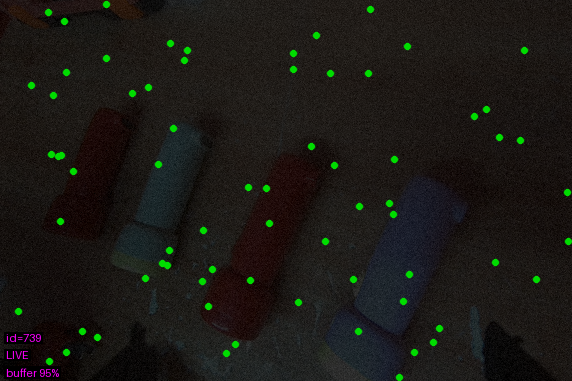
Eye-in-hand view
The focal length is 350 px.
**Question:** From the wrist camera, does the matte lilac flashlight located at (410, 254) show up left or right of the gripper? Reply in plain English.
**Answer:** Relative to the gripper, the matte lilac flashlight located at (410, 254) is on the right.

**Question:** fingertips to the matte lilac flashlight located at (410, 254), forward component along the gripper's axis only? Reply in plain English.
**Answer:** The matte lilac flashlight located at (410, 254) lies ahead of the gripper tips, along the gripper axis, by 99 mm.

